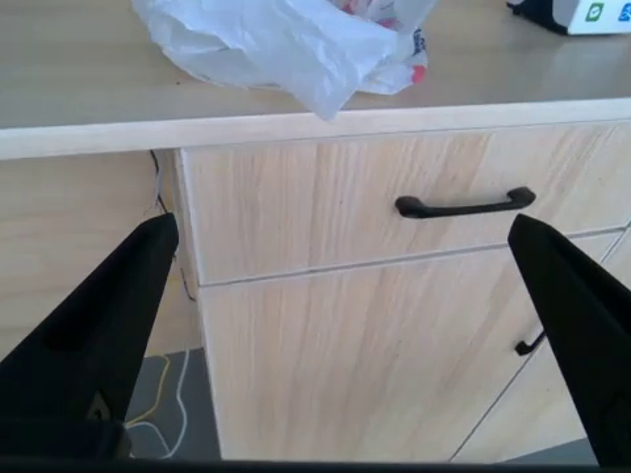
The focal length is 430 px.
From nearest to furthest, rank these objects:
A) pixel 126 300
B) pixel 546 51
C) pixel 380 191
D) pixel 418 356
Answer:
pixel 126 300 < pixel 380 191 < pixel 546 51 < pixel 418 356

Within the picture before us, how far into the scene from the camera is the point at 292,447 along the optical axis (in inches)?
23.96

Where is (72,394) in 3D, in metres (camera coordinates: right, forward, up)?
(-0.040, 0.071, -0.026)

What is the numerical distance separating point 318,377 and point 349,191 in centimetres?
26.3

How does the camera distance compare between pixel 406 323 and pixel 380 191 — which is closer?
pixel 380 191

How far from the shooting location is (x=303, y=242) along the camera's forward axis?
1.136ft

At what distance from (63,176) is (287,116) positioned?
24.37 inches

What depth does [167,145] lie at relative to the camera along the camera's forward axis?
0.260 metres

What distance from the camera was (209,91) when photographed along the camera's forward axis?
278 mm

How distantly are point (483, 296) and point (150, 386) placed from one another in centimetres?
89.0

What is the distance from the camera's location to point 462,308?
47.1 centimetres

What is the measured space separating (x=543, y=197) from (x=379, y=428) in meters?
0.428

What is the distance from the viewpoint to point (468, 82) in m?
0.323

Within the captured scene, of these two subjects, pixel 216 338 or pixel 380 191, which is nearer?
pixel 380 191

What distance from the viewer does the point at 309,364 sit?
470mm

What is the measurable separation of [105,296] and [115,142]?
7.39 inches

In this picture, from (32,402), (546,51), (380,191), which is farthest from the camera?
(546,51)

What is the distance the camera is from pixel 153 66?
0.298m

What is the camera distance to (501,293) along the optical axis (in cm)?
47.3

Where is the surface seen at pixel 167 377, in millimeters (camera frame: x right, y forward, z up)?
(-371, 1074, -356)

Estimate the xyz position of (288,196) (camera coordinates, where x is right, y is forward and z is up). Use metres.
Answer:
(-0.020, 0.313, 0.028)

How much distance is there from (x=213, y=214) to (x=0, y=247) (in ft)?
2.306

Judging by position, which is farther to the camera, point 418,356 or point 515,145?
point 418,356
